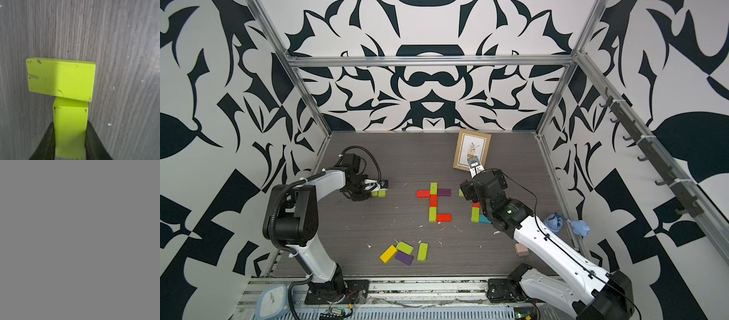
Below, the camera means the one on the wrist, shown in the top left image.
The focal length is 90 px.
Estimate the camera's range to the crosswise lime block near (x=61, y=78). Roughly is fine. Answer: 74 millimeters.
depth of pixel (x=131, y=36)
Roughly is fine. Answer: 72 millimeters.
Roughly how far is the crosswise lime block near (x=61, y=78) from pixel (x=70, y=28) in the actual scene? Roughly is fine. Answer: 42 millimeters.
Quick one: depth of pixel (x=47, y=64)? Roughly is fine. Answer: 72 millimeters.
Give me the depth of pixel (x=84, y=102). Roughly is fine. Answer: 78 millimeters.
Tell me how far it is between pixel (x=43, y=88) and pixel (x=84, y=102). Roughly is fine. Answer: 39 millimeters.
